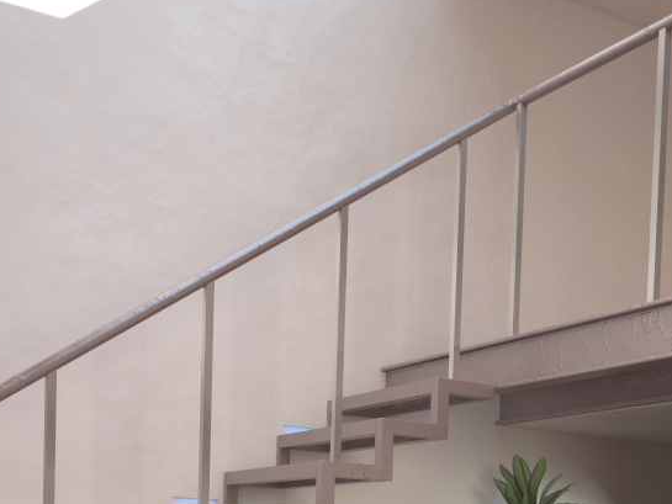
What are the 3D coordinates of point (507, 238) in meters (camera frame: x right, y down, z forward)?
(0.88, -0.07, 6.00)

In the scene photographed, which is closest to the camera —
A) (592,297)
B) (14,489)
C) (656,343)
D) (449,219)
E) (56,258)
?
(656,343)

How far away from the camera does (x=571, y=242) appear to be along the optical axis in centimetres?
620

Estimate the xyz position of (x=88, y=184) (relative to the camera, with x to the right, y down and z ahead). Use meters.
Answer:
(-1.01, -0.25, 4.96)

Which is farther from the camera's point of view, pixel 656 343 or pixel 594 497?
pixel 594 497

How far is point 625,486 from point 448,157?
6.52ft

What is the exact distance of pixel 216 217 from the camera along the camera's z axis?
205 inches

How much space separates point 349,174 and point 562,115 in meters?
1.39

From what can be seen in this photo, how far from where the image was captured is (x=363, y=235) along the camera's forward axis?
556 centimetres

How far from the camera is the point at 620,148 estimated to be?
6.50 metres

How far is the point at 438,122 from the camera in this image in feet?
19.4

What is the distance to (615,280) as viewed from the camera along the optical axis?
6316mm

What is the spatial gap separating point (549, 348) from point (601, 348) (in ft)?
0.99

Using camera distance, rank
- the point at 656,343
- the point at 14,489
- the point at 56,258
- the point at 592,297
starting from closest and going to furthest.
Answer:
the point at 656,343
the point at 14,489
the point at 56,258
the point at 592,297

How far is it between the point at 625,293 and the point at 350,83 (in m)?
1.90

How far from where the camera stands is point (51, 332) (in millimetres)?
4733

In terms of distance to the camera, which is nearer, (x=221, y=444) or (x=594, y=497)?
(x=221, y=444)

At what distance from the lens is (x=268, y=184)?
5371 mm

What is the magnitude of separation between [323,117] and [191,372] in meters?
1.37

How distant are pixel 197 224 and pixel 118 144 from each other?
1.44ft

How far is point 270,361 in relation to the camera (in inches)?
204

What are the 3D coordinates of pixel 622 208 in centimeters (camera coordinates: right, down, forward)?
(156, -23, 643)

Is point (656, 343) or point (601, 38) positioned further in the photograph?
point (601, 38)
